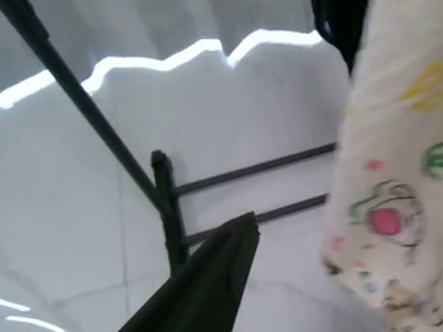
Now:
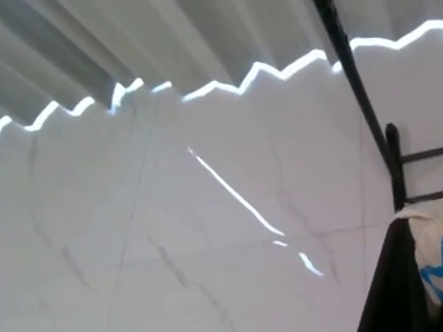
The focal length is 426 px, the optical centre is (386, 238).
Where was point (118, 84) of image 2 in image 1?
out of view
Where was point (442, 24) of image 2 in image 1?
[217, 44]
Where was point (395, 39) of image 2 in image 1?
[162, 59]
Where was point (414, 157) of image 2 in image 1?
[193, 187]
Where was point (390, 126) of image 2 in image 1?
[156, 153]
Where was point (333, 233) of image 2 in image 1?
[79, 299]
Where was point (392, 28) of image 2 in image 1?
[156, 46]
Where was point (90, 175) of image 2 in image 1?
out of view
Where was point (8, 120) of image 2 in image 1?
out of view
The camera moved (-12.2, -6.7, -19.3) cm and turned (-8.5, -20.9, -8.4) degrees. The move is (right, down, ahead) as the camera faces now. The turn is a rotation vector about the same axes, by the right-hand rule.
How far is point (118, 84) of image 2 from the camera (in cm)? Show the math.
Match in image 1: out of view, so can't triangulate
Depth ≈ 156.1 cm
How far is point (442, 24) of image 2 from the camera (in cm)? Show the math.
Match in image 1: (217, 44)
Lens distortion: small
With the camera's turn undone = (217, 44) rotated by (8.5, 20.9, 8.4) degrees = (408, -35)
Shift in y = -35 - 24 = -59 px
Pixels from centre = -35 - 238 = -273 px
Depth = (focal length × move down - pixels from centre × move ahead) / shift = (426 × (-6.7) - (-273) × (-19.3)) / (-59) = (-2854.2 - 5268.9) / (-59) = -8123.1 / (-59) = 137.7 cm
